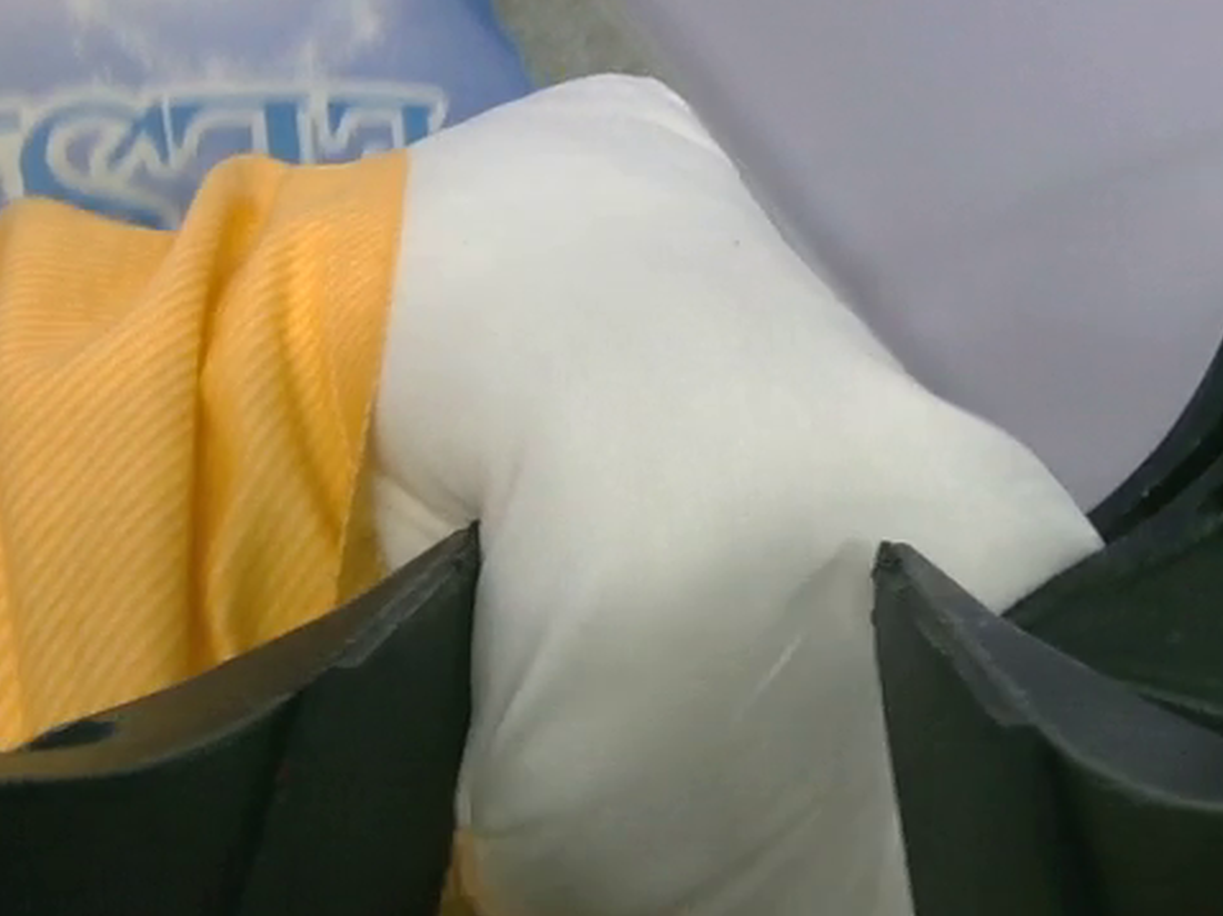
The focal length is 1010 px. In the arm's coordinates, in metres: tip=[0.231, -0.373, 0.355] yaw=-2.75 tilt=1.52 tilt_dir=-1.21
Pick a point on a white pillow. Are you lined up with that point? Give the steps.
White pillow: pixel (681, 446)
Where the gripper would land if it went straight down: (685, 560)
Offset right in the picture ≈ -0.006 m
Offset up in the picture ≈ 0.012 m
Picture right, in the arm's axes = (cos(yaw), sin(yaw)) = (cos(-2.75), sin(-2.75)) = (-0.924, -0.382)
Picture up, in the arm's axes = (-sin(yaw), cos(yaw)) = (0.382, -0.924)
Move = offset right × picture right + offset up × picture up = -0.006 × (-0.924, -0.382) + 0.012 × (0.382, -0.924) = (0.010, -0.009) m
Goal = tip + move = (0.231, -0.373) + (0.010, -0.009) = (0.241, -0.382) m
Distance to move = √(0.010² + (-0.009)²) = 0.013 m
Lined up (within 0.02 m)? 0.013 < 0.02, so yes
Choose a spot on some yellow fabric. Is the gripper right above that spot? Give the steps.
Yellow fabric: pixel (152, 548)
Where the gripper would land if it went straight down: (685, 560)
Offset right in the picture ≈ -0.070 m
Offset up in the picture ≈ -0.006 m
Picture right, in the arm's axes = (cos(yaw), sin(yaw)) = (cos(-2.75), sin(-2.75)) = (-0.924, -0.382)
Picture up, in the arm's axes = (-sin(yaw), cos(yaw)) = (0.382, -0.924)
Move = offset right × picture right + offset up × picture up = -0.070 × (-0.924, -0.382) + (-0.006) × (0.382, -0.924) = (0.062, 0.032) m
Goal = tip + move = (0.231, -0.373) + (0.062, 0.032) = (0.293, -0.341) m
Distance to move = √(0.062² + 0.032²) = 0.070 m
Lined up (within 0.02 m)? 0.070 ≥ 0.02, so no
